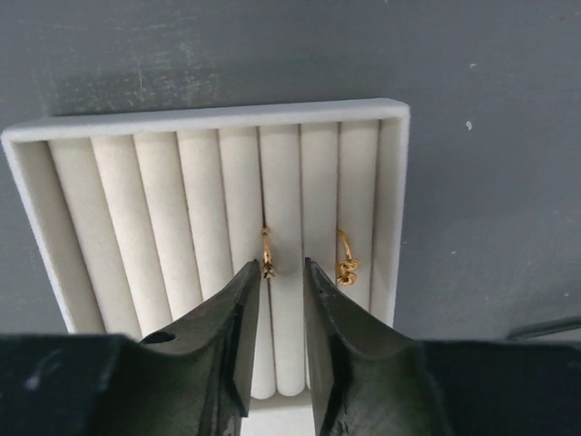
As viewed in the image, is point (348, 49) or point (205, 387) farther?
point (348, 49)

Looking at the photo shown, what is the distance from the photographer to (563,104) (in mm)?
156

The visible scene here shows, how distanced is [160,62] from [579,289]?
0.244 metres

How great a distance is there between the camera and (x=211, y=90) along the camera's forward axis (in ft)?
0.453

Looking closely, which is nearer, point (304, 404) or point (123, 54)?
point (123, 54)

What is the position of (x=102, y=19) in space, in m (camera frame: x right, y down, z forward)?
(-0.067, -0.072, 0.125)

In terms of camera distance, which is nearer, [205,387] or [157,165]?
[205,387]

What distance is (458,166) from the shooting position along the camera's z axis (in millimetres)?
162

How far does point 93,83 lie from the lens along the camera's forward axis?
0.133 metres

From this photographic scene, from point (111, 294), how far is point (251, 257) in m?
0.061

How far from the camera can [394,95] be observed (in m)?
0.147

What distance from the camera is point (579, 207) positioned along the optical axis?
0.178 meters

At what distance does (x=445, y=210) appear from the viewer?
0.170 meters

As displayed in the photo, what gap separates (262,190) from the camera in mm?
142

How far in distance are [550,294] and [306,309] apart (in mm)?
150

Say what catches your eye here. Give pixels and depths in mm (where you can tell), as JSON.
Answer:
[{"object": "gold ring", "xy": [268, 252]}, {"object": "beige ridged tray", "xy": [210, 117], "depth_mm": 120}]

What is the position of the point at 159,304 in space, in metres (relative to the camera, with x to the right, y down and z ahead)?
(-0.058, 0.037, 0.156)

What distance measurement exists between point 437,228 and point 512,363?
0.495 ft
